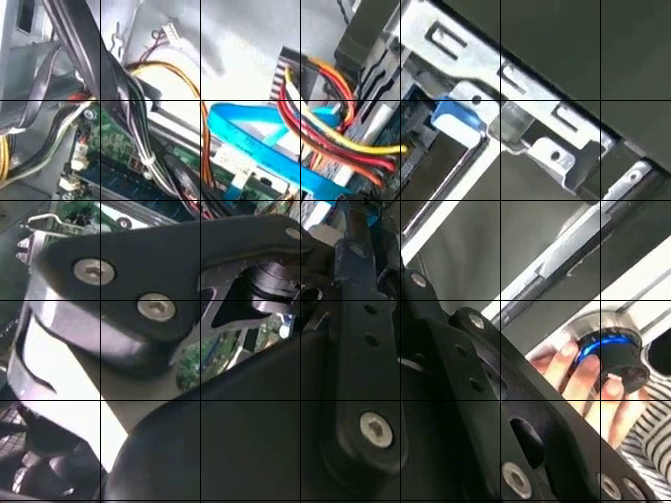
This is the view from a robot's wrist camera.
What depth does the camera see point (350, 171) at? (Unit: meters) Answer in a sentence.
Judging by eye, point (350, 171) is 0.158 m from the camera.
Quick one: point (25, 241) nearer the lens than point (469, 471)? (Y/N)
N.
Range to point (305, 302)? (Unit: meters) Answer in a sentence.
Judging by eye, point (305, 302) is 0.110 m from the camera.
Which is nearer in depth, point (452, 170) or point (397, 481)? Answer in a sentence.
In the depth comparison of point (452, 170) and point (397, 481), the closer one is point (397, 481).
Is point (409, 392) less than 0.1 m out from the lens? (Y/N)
Y.
